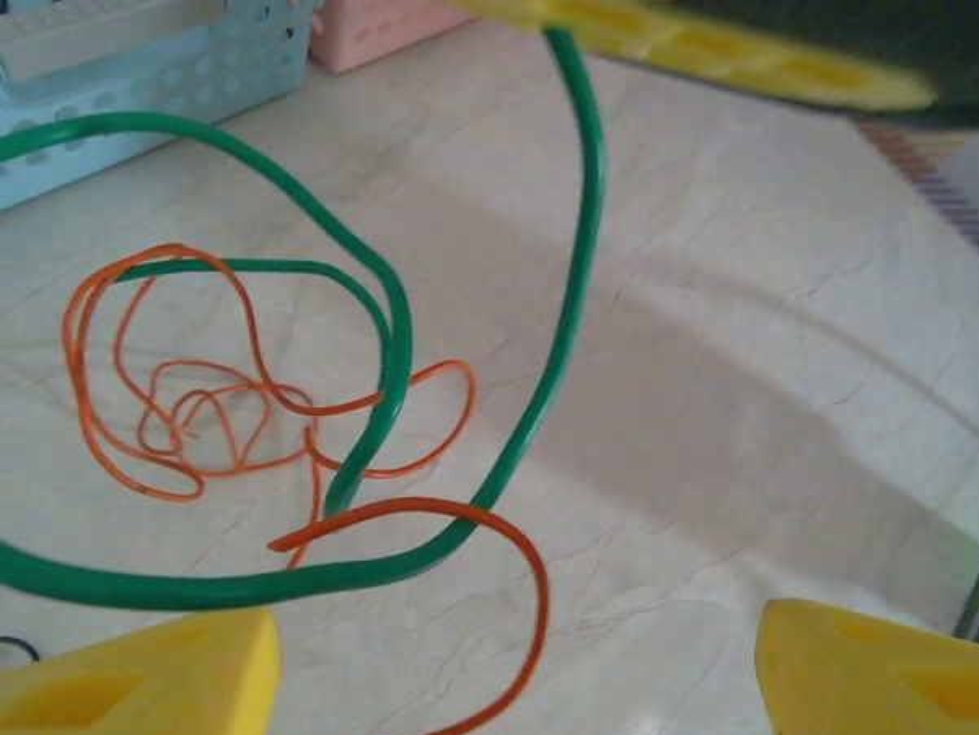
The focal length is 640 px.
How far are the pincers' tips from the pink basket seen at column 352, row 31?
32 centimetres
How far are the pincers' tips from the blue basket seen at column 204, row 61?
27 centimetres
